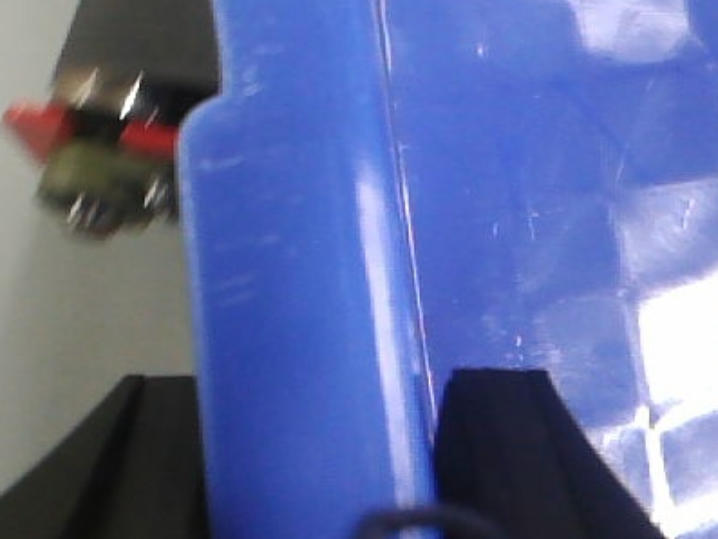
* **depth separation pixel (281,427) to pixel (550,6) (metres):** 0.18
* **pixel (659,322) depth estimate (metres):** 0.26
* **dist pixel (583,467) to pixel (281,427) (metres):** 0.03
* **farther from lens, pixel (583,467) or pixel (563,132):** pixel (563,132)
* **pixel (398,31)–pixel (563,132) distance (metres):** 0.06
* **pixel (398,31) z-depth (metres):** 0.27
